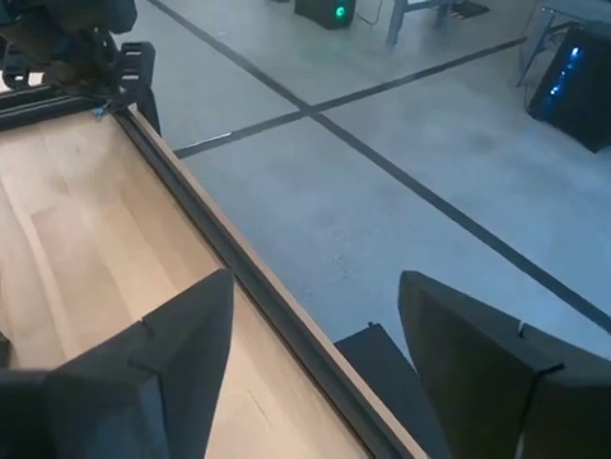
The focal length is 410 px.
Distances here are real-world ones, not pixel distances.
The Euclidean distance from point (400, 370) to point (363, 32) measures 3.01 m.
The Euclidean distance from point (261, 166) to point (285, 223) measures 0.38 m.
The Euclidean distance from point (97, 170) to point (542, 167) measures 2.19 m.
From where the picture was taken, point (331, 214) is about 1.73 m away.
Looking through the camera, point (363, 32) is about 3.16 m away.
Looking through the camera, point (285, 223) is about 1.66 m away.
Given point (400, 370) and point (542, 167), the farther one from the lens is point (542, 167).
